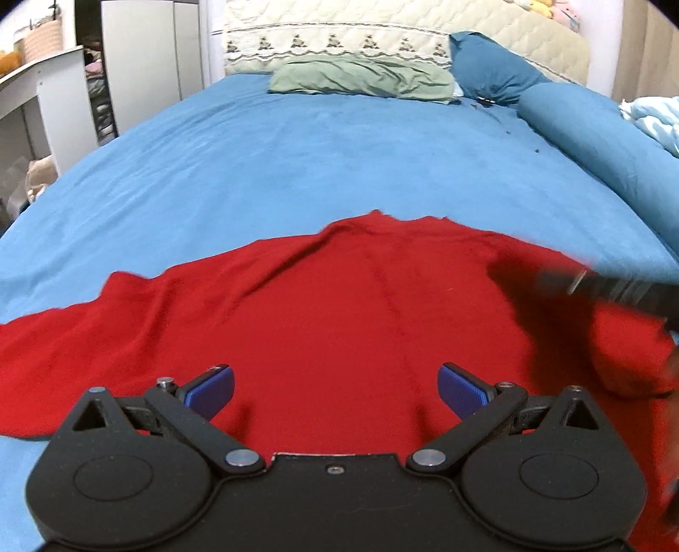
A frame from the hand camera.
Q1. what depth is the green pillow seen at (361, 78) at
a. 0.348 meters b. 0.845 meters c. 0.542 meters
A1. b.

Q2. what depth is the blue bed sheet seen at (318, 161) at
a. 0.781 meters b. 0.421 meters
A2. b.

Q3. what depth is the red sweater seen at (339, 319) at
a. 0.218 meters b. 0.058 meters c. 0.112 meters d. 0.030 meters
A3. a.

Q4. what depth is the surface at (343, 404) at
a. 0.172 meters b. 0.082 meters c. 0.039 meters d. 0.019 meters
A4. a.

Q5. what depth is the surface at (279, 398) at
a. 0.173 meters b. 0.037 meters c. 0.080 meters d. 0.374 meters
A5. a.

